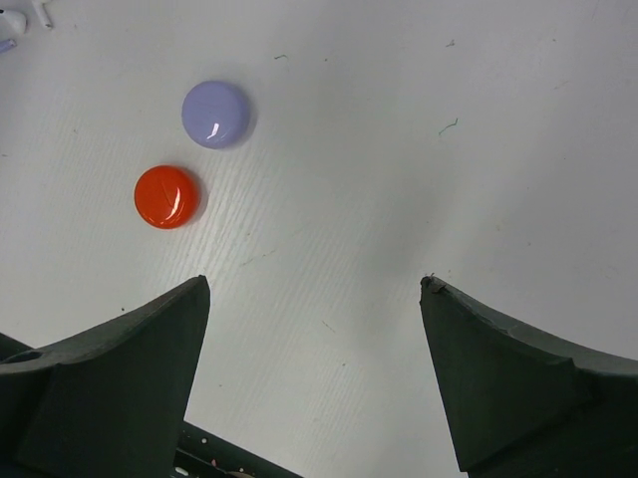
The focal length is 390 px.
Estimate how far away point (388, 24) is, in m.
0.283
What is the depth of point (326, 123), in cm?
29.5
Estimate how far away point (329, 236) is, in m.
0.303
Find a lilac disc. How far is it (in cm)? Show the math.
Pixel: (215, 110)
Edges: (181, 115), (249, 115)
Size in the image = 249 - 181 = 68 px
Actual size: about 5.0 cm
Depth = focal length * actual size / size in the image = 390 * 5.0 / 68 = 28.7 cm
